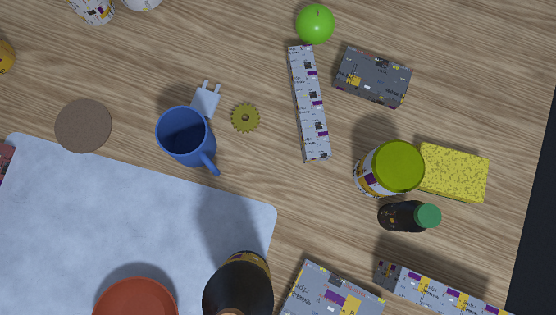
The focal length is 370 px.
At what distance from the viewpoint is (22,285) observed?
1.814 ft

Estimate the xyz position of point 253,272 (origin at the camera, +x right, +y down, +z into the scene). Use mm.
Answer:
(-25, 120, 384)

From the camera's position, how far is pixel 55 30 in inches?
24.62

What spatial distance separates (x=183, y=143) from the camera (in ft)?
1.96

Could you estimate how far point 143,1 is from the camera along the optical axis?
1.987 ft

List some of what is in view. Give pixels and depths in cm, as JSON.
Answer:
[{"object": "mug", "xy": [186, 136], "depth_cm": 59.9}, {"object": "coaster", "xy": [83, 126], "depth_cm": 59.4}, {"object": "sponge", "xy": [453, 173], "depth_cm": 57.3}, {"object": "bottle", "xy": [238, 299], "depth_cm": 32.3}]

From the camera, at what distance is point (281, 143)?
1.997 feet

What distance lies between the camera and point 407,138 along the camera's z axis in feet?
2.03

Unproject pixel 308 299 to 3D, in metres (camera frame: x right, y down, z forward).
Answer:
(0.045, 0.208, 0.544)

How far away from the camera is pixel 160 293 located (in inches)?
21.61

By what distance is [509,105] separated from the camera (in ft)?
2.09
